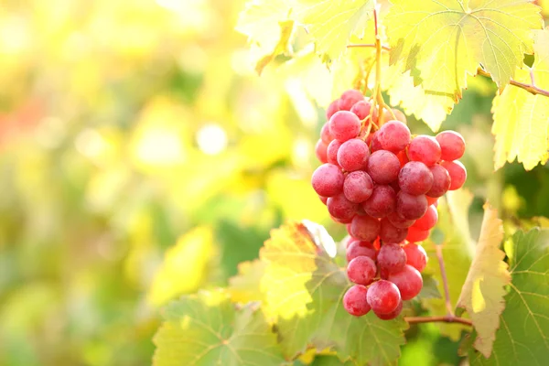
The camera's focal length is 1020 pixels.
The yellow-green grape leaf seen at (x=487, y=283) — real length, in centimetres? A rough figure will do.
10 cm.
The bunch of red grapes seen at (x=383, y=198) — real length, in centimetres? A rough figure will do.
15 cm.
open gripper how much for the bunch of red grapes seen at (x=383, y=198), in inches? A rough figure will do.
4 in.
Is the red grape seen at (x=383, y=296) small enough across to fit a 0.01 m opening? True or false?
False.
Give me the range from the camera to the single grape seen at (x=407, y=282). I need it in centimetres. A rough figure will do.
70 cm.
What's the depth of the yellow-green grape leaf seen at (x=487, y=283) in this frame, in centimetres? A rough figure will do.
71 cm.
